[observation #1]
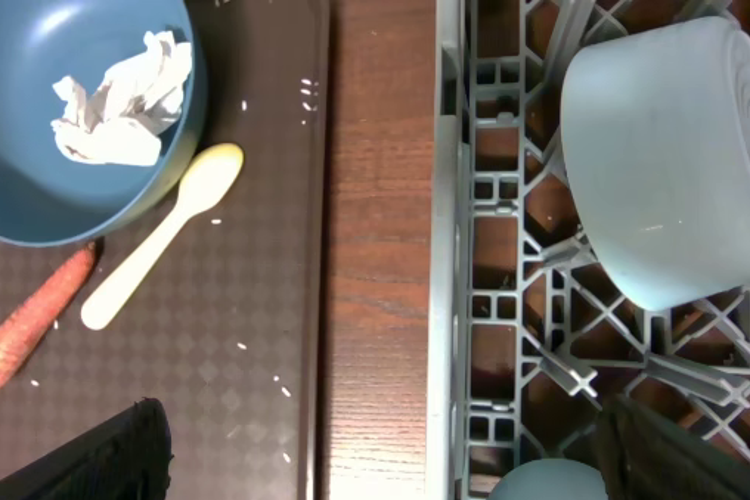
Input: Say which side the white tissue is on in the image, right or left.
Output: left
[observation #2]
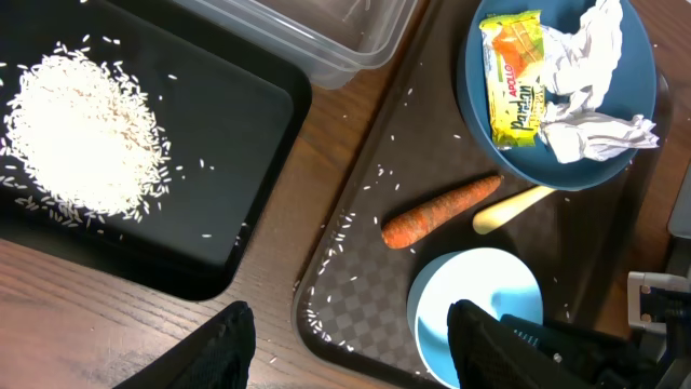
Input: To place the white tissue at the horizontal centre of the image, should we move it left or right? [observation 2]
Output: left
